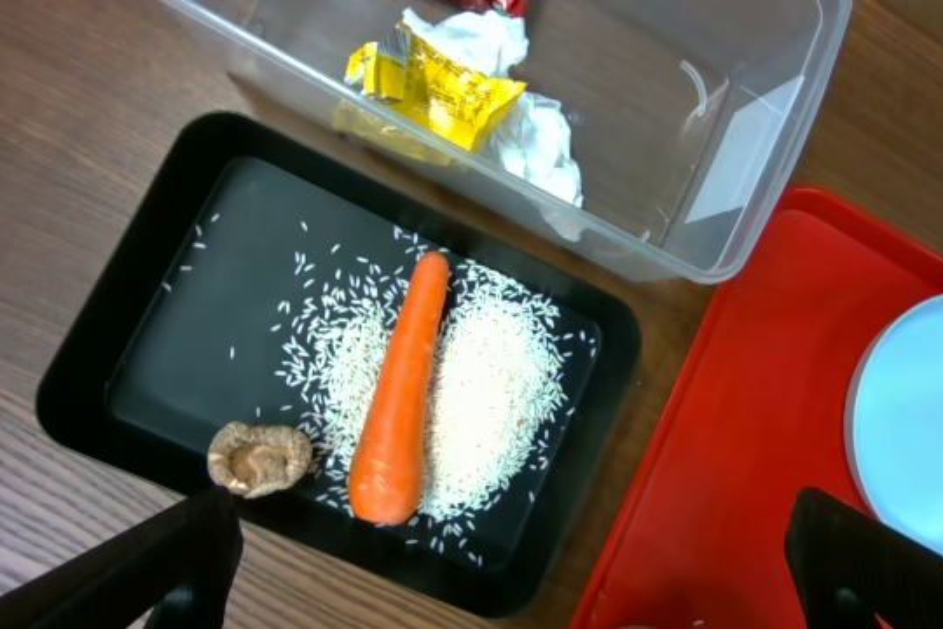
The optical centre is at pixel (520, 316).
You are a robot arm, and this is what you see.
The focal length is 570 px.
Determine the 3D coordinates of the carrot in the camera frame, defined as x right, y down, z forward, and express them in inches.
(-2.7, 3.1, 11.5)

